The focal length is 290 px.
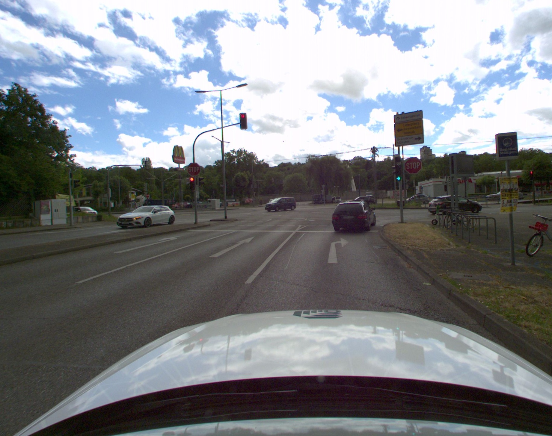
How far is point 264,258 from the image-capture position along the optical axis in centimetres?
791

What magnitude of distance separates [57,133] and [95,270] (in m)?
23.7

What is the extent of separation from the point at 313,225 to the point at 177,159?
2419 inches

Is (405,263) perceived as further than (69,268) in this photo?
No

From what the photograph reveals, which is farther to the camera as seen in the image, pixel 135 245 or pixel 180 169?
pixel 180 169

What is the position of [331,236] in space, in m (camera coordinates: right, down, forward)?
(2.48, 0.78, 12.42)

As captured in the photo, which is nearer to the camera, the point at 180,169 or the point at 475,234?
the point at 475,234

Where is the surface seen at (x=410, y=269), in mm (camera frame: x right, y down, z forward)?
(2996, 1110, 6130)

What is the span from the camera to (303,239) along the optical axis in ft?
38.9

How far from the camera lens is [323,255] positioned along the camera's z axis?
822cm

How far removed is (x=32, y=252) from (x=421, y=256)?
10981mm

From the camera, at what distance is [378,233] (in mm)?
12557

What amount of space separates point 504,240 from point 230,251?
935 cm

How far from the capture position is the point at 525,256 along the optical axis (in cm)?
699

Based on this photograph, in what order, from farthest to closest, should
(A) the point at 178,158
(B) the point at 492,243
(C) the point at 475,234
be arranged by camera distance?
1. (A) the point at 178,158
2. (C) the point at 475,234
3. (B) the point at 492,243

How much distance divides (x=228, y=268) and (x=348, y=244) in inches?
187

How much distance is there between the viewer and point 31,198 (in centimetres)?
2279

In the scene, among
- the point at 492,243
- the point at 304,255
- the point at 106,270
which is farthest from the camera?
the point at 492,243

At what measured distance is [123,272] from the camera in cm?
687

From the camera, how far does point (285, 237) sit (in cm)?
1264

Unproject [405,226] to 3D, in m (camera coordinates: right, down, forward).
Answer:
(6.32, 0.43, 13.42)

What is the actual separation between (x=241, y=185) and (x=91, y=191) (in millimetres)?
39753

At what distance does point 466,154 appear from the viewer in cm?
1490
